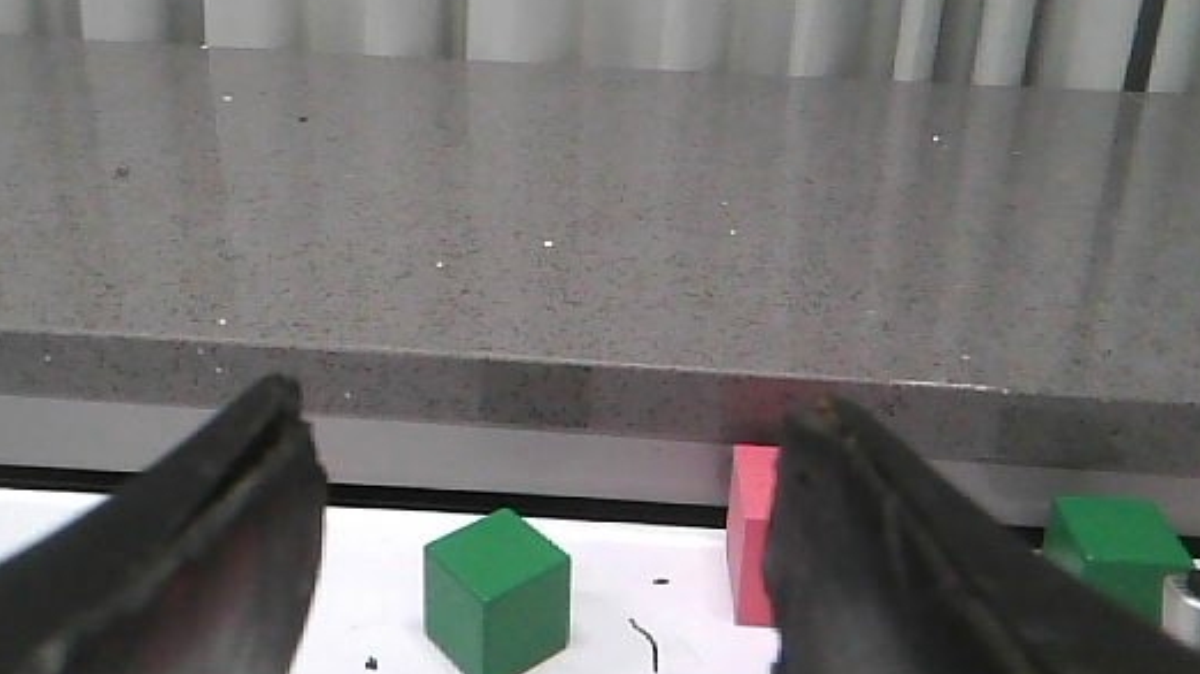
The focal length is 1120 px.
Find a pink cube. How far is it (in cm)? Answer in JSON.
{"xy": [752, 486], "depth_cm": 53.6}
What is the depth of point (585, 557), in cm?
57.7
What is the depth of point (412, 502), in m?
0.62
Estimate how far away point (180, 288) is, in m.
0.64
